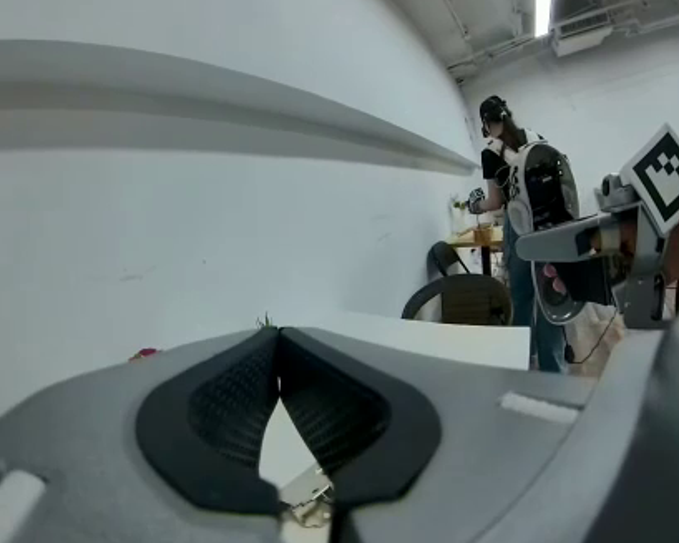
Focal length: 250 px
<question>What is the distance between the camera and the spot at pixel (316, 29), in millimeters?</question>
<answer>About 647 mm.</answer>
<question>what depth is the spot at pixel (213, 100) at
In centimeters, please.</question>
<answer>Depth: 51.6 cm.</answer>
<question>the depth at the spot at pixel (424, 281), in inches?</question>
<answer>Depth: 68.3 in.</answer>
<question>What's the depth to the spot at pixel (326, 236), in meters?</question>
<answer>Its depth is about 0.919 m.</answer>
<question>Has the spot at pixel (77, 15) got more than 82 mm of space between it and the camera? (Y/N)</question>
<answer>Y</answer>
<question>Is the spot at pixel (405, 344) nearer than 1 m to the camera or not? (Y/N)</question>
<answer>Y</answer>
